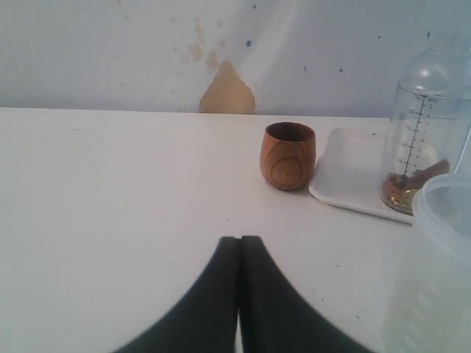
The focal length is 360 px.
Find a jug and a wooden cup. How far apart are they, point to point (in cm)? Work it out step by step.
Jug: pixel (434, 273), depth ≈ 20.8 cm
Wooden cup: pixel (287, 154), depth ≈ 39.4 cm
Difference in the image plane ≈ 9.0 cm
Depth difference = 39.4 - 20.8 = 18.6 cm
Distance = √(difference in the image plane² + depth difference²) = √(9.0² + 18.6²) = 20.7 cm
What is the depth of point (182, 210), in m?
0.380
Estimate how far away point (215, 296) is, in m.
0.080
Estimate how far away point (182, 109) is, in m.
0.645
